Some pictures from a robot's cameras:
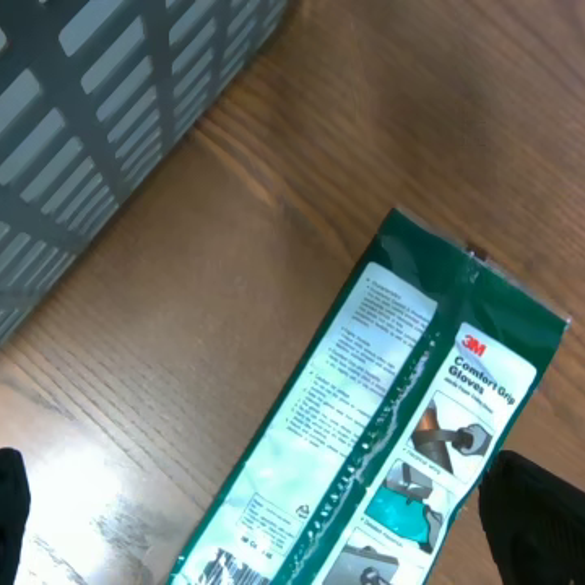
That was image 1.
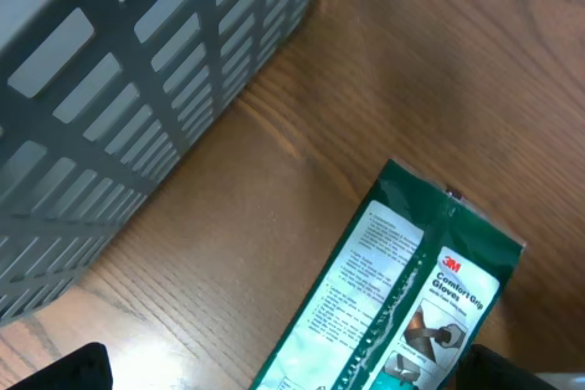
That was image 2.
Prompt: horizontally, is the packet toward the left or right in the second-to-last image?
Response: right

